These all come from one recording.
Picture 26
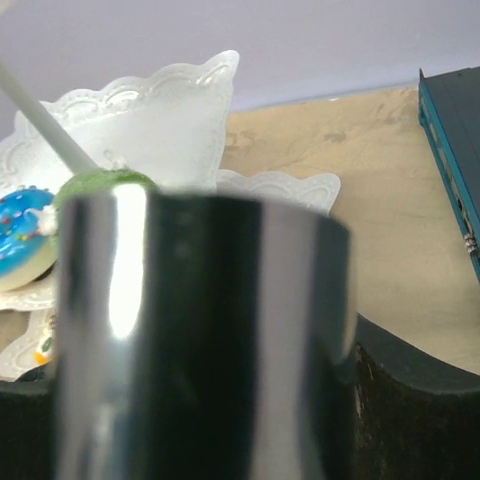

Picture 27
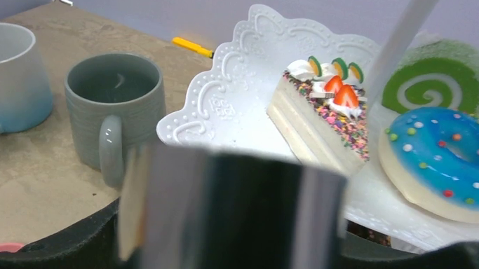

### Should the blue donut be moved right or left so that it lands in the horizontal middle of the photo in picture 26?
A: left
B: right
B

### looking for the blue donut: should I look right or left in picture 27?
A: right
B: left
A

